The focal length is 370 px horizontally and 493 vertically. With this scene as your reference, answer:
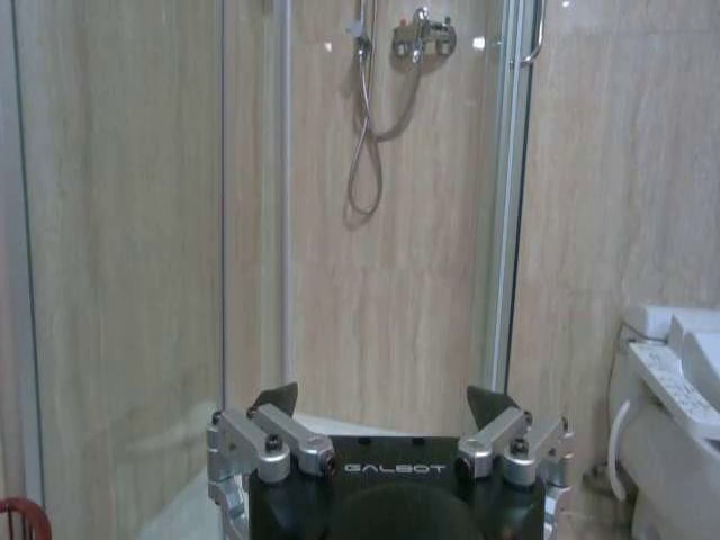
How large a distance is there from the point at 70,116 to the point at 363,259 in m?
0.821

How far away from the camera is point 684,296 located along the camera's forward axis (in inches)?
41.56

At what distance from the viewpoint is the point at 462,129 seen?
1146mm

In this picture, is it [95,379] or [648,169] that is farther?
[648,169]

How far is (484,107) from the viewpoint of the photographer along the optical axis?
1080 millimetres

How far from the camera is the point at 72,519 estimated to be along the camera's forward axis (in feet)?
2.023

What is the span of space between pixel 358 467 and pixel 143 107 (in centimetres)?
71.2

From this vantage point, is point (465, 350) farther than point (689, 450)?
Yes

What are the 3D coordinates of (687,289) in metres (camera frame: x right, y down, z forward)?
(0.952, 0.033, 1.052)

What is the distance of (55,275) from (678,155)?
4.892ft

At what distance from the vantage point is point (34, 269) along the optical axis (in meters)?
0.575

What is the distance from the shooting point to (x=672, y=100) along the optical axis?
1.033 meters

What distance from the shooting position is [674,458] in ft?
2.738

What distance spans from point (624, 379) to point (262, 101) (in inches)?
49.66

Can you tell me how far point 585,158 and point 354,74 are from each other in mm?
741

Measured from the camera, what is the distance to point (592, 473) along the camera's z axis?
1129 mm

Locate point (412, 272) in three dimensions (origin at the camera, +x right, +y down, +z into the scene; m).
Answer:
(0.167, -0.004, 1.200)

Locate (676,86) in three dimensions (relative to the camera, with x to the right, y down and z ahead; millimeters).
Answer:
(897, -401, 1028)

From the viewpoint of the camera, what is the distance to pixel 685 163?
3.397 feet

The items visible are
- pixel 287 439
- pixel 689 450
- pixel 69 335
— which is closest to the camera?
pixel 287 439

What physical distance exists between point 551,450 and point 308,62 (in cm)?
125.5

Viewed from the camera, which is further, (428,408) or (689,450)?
(428,408)

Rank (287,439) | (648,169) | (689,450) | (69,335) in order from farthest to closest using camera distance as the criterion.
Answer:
(648,169) > (689,450) > (69,335) > (287,439)
